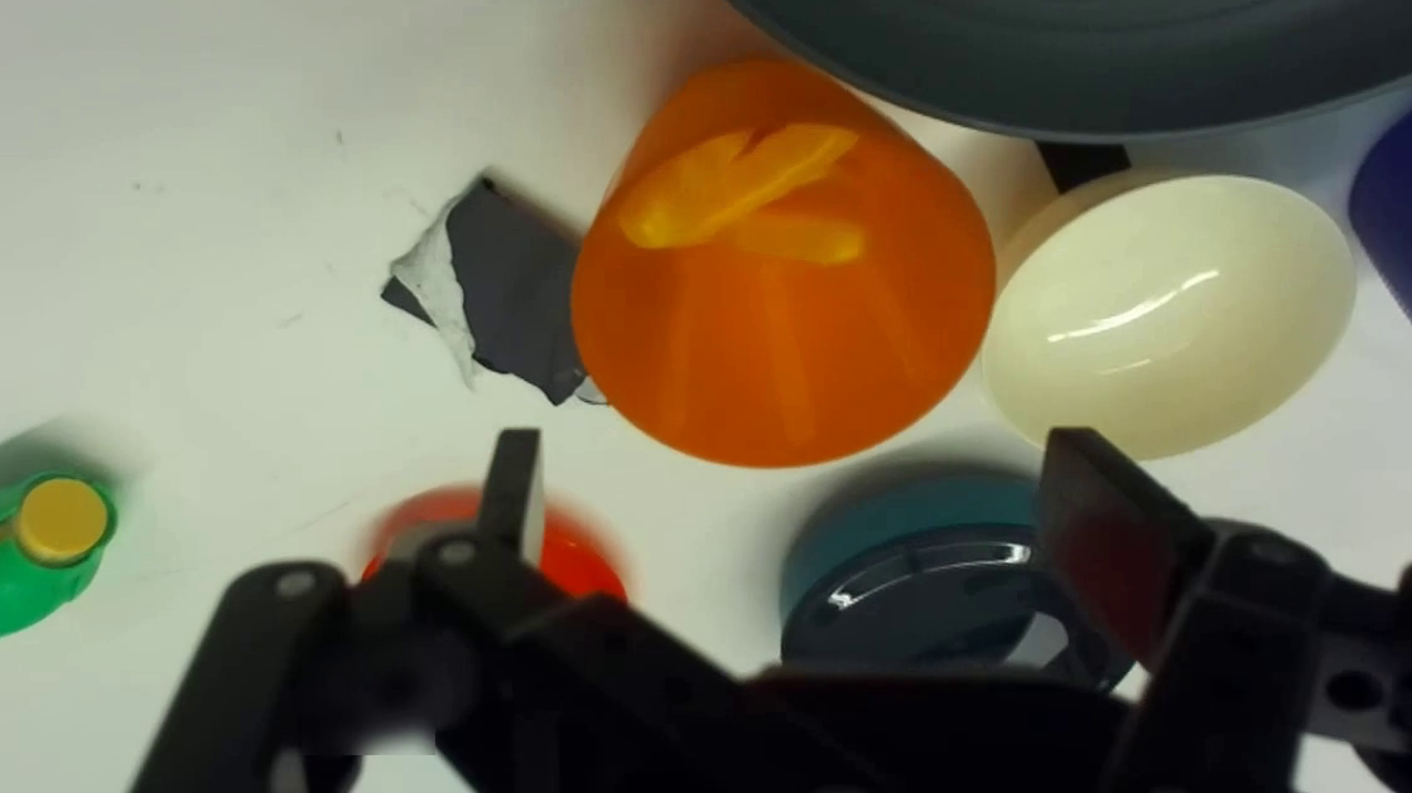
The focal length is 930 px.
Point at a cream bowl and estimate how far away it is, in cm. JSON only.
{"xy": [1172, 315], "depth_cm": 24.4}
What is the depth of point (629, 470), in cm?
30.2
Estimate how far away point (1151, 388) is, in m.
0.249
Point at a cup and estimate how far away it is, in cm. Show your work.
Pixel: (781, 353)
Edges: (663, 444), (894, 126)
Apparent span = sqrt((894 - 663)**2 + (444 - 126)**2) = 393 px
Actual span ~ 7.2 cm
Depth = focal length * actual span / apparent span = 930 * 7.2 / 393 = 17.0 cm
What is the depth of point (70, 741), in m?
0.413
